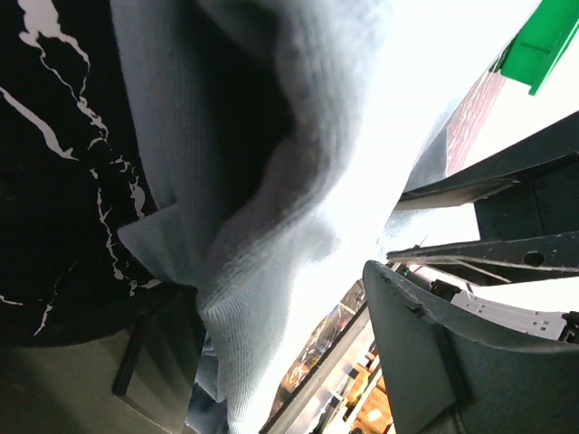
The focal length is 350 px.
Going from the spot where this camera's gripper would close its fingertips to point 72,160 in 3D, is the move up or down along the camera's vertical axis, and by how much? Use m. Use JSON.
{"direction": "up", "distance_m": 0.033}

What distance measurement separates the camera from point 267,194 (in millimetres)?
86

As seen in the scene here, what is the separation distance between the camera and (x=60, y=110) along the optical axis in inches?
2.91

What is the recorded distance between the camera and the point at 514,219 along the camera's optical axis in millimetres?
231

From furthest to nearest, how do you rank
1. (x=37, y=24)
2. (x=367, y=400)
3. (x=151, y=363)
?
(x=367, y=400) → (x=151, y=363) → (x=37, y=24)

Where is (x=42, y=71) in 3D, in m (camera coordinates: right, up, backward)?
(-0.048, 0.029, -0.068)

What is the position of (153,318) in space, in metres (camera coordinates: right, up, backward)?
(-0.034, -0.025, -0.087)

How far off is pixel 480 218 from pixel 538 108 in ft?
2.100

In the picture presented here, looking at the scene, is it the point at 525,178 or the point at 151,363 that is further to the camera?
the point at 525,178

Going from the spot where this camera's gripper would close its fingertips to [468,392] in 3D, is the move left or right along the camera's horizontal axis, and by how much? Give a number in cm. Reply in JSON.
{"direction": "right", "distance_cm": 3.4}

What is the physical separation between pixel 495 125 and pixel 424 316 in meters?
0.851

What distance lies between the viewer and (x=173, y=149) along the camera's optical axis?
0.275 ft

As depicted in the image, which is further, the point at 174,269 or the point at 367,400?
the point at 367,400

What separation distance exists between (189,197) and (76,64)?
37 mm

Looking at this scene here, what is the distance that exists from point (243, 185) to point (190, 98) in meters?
0.024

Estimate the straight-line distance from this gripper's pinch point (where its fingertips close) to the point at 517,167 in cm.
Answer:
15.5

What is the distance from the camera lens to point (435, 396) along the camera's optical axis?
76 mm

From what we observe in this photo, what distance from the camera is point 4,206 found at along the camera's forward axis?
0.245 ft

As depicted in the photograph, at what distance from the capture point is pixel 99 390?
2.54 inches

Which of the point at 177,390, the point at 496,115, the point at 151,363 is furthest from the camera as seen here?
the point at 496,115

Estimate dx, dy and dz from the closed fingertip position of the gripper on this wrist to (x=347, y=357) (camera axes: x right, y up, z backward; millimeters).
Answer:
(130, -290, -642)

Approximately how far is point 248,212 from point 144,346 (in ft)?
0.132

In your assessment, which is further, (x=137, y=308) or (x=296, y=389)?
(x=296, y=389)

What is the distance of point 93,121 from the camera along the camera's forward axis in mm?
81

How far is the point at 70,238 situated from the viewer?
91mm

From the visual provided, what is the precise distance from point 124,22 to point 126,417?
8.4 cm

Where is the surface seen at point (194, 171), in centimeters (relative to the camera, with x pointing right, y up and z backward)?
(-2.3, 1.2, -8.6)
